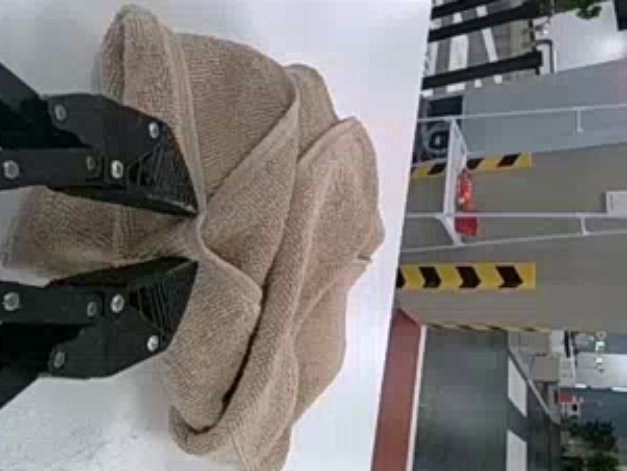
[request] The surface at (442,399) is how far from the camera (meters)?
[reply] 3.42
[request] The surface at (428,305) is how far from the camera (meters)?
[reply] 2.52
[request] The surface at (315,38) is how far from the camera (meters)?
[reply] 0.41
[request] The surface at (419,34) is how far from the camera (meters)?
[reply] 0.65
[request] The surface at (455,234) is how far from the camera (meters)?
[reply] 2.04
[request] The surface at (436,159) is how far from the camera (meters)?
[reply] 2.54
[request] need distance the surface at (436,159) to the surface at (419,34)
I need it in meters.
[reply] 1.97
